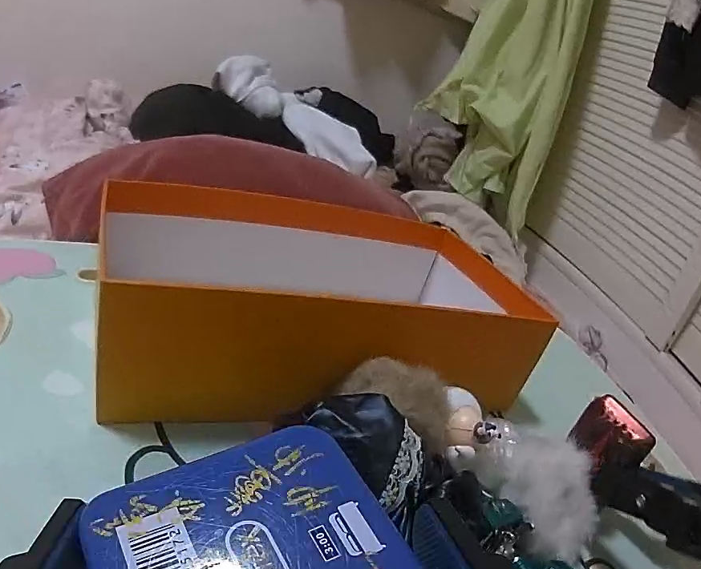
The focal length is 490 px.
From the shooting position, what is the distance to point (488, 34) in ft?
3.462

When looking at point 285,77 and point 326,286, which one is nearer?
point 326,286

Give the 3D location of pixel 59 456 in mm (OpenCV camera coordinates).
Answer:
(-109, 63, 155)

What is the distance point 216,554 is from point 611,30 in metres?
1.291

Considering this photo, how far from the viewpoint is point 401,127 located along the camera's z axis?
1.534 meters

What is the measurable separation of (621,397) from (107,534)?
427 millimetres

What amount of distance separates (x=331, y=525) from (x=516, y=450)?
0.435ft

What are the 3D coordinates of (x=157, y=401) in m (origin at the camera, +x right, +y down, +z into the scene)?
(-0.078, 0.047, 0.185)

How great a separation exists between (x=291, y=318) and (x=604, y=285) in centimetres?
97.3

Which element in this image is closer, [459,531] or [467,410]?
[459,531]

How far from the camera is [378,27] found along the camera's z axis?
136.4 centimetres

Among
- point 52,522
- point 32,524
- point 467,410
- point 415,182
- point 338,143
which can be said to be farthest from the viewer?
point 415,182

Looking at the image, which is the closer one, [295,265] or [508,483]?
[508,483]

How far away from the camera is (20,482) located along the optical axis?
0.137 m

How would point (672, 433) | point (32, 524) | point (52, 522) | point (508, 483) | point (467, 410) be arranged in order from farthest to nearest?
point (672, 433), point (467, 410), point (508, 483), point (32, 524), point (52, 522)

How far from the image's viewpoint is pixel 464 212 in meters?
1.058

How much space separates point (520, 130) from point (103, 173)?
91.4 centimetres

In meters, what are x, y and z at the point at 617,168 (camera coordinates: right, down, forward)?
(0.594, -0.275, 0.961)

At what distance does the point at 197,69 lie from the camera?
1.276 m

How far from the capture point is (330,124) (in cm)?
116.7

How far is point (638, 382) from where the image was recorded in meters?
0.844

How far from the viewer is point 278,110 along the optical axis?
113.1 centimetres

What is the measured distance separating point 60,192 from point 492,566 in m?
0.503
